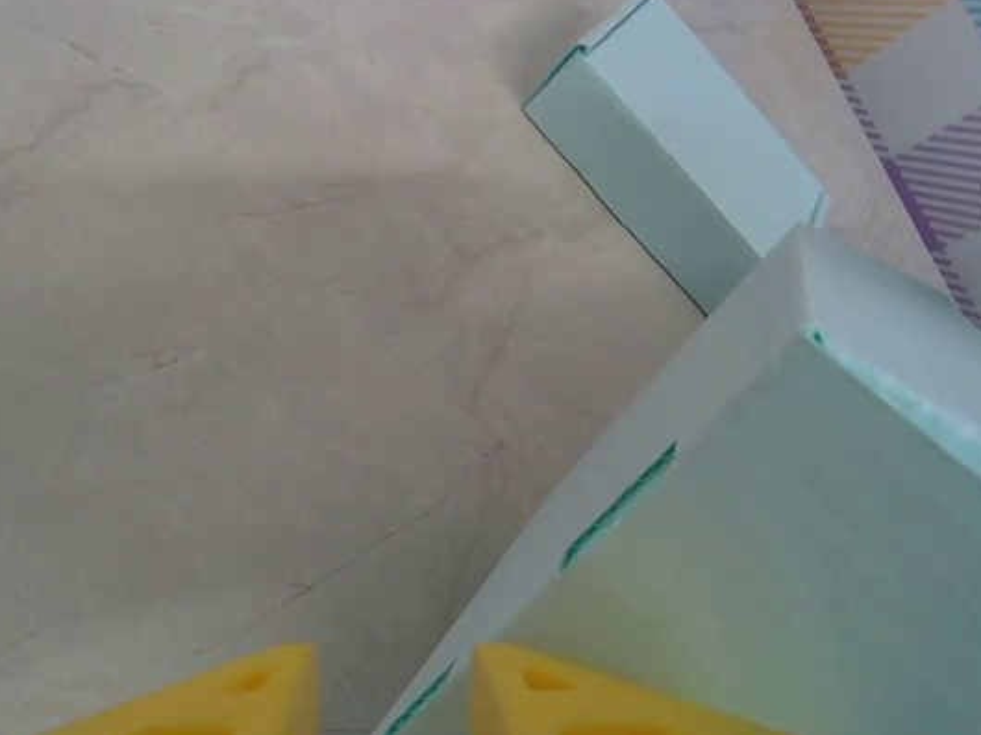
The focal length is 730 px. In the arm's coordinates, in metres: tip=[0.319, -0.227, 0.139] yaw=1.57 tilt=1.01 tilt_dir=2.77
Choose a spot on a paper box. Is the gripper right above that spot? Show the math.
Paper box: at (641, 110)
Where the gripper would land: (162, 722)
Gap right in the image: about 0.169 m
Gap up in the image: about 0.257 m
Image right, in the arm's axes = (cos(yaw), sin(yaw)) = (cos(1.57), sin(1.57)) = (0.001, 1.000)
Image up, in the arm's axes = (-sin(yaw), cos(yaw)) = (-1.000, 0.001)
Move = gap right * image right + gap up * image up = 0.169 * (0.001, 1.000) + 0.257 * (-1.000, 0.001) = (-0.257, 0.169) m
New position = tip + move = (0.319, -0.227) + (-0.257, 0.169) = (0.062, -0.058) m
Length of the move = sqrt((-0.257)^2 + 0.169^2) = 0.308 m
Lined up (within 0.02 m)? 0.308 >= 0.02, so no
